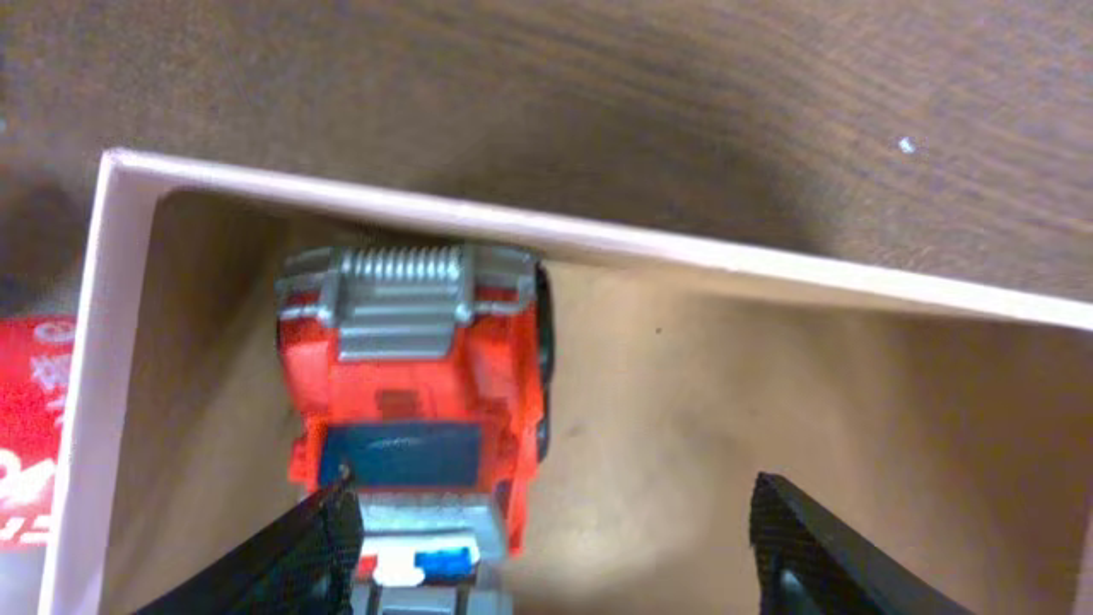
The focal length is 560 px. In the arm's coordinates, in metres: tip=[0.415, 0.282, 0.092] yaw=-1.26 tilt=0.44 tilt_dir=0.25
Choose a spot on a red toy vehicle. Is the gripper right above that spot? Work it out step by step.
Red toy vehicle: at (415, 332)
Going straight down, the gripper lands at: (537, 463)
Gap right in the picture ≈ -0.025 m
Gap up in the picture ≈ 0.030 m
Picture right, in the arm's axes = (cos(yaw), sin(yaw)) = (cos(-1.26), sin(-1.26)) = (0.306, -0.952)
Picture up, in the arm's axes = (-sin(yaw), cos(yaw)) = (0.952, 0.306)
Move = gap right × picture right + gap up × picture up = -0.025 × (0.306, -0.952) + 0.030 × (0.952, 0.306) = (0.021, 0.033) m
Goal = tip + move = (0.415, 0.282) + (0.021, 0.033) = (0.436, 0.315) m
Distance to move = √(0.021² + 0.033²) = 0.039 m
Lined up (within 0.02 m)? 0.039 ≥ 0.02, so no
